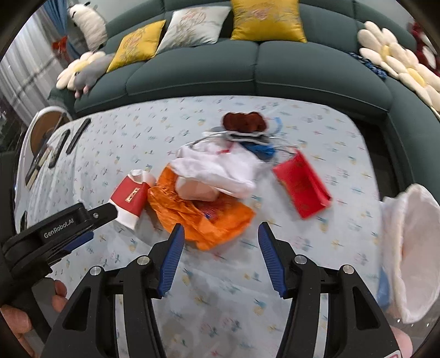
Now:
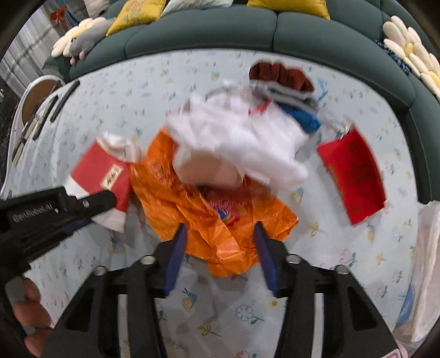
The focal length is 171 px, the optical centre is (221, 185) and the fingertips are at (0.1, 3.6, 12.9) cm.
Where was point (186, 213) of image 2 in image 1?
[184, 216]
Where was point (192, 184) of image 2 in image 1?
[186, 199]
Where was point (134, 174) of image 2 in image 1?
[150, 194]
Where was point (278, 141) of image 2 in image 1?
[238, 168]
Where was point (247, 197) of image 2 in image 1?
[222, 205]
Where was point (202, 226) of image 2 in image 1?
[194, 222]
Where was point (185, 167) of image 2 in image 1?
[182, 189]
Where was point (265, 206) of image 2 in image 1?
[233, 210]
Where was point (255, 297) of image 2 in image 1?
[233, 272]
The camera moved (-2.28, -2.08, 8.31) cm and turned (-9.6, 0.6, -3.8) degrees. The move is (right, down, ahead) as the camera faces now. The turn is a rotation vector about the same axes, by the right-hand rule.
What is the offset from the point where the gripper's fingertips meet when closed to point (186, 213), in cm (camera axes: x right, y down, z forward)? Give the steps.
Same point in image 1: (184, 216)
Lens distortion: small
With the camera's turn undone = (184, 216) rotated by (9.6, -0.6, 3.8) degrees = (182, 185)
Shift in y = 185 - 213 = -28 px
Pixels from centre = 185 - 185 = 0 px
Depth = (focal length · move down - pixels from centre · move ahead) / shift = (171 · (-2.08) - 0 · 8.31) / (-28) = (-355.68 - 0) / (-28) = -355.68 / (-28) = 12.7 cm
Right of the camera = (x - centre x) · depth / focal length = (186 - 221) · 12.7 / 171 = -2.6 cm
Down from the camera = (y - centre y) · depth / focal length = (213 - 185) · 12.7 / 171 = 2.1 cm
From the fingertips = (right, down, depth) - fingertips = (-2.6, 2.1, 12.7) - (0.1, 3.6, 12.9) = (-2.7, -1.5, -0.2) cm
Between the fingers? maybe
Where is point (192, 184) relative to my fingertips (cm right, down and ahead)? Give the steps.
Same point in image 1: (186, 199)
Lens distortion: small
With the camera's turn undone = (186, 199) rotated by (9.6, -0.6, 3.8) degrees = (184, 168)
Shift in y = 168 - 184 = -16 px
Pixels from centre = 168 - 185 = -17 px
Depth = (focal length · move down - pixels from centre · move ahead) / shift = (171 · (-2.08) - (-17) · 8.31) / (-16) = (-355.68 - (-141.27)) / (-16) = -214.41 / (-16) = 13.4 cm
Right of the camera = (x - centre x) · depth / focal length = (192 - 221) · 13.4 / 171 = -2.3 cm
Down from the camera = (y - centre y) · depth / focal length = (184 - 185) · 13.4 / 171 = -0.1 cm
From the fingertips = (right, down, depth) - fingertips = (-2.3, -0.1, 13.4) - (0.1, 3.6, 12.9) = (-2.4, -3.7, 0.5) cm
Between the fingers? no
